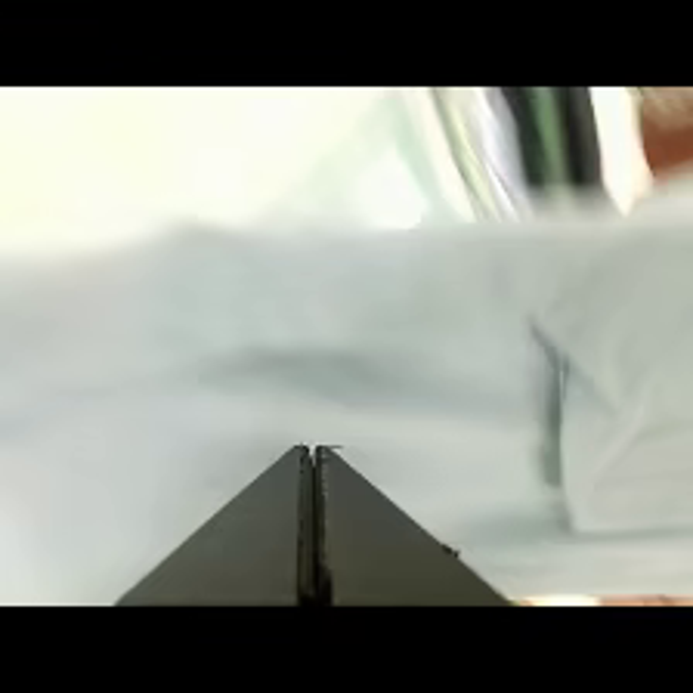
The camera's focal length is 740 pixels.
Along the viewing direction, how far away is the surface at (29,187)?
10.9 in
